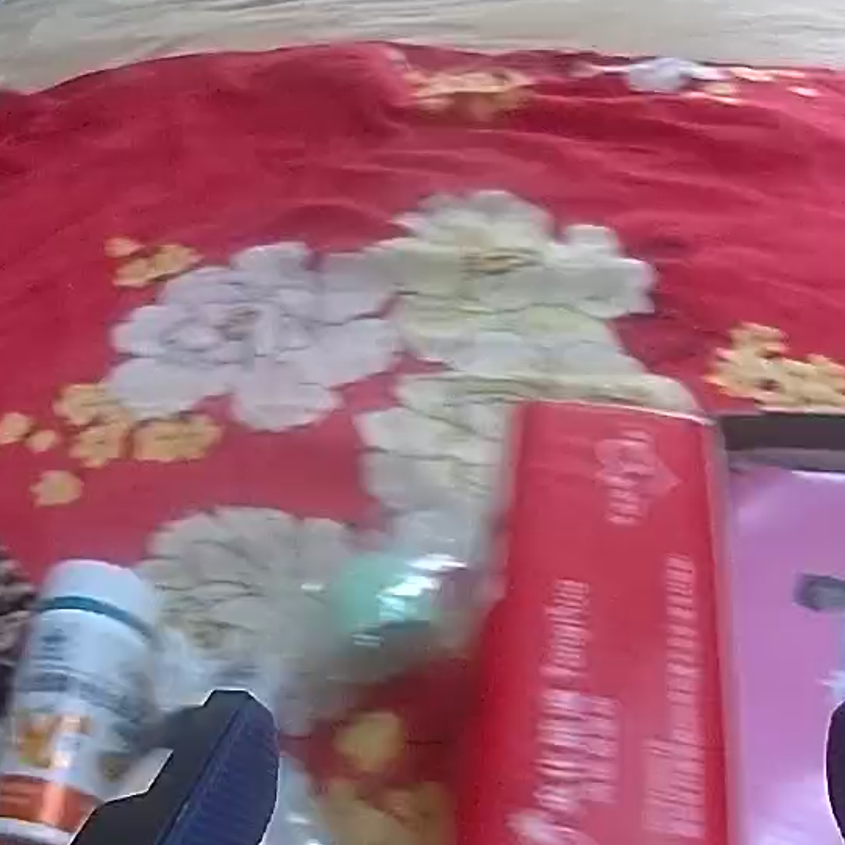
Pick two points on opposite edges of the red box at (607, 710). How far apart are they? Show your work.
True size: about 6.4 cm
Opposite edges: (477, 706), (723, 715)
Size in the image = sqrt((723 - 477)^2 + (715 - 706)^2) = 246 px
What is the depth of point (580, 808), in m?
0.223
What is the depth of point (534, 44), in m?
0.776
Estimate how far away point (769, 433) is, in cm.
40.3
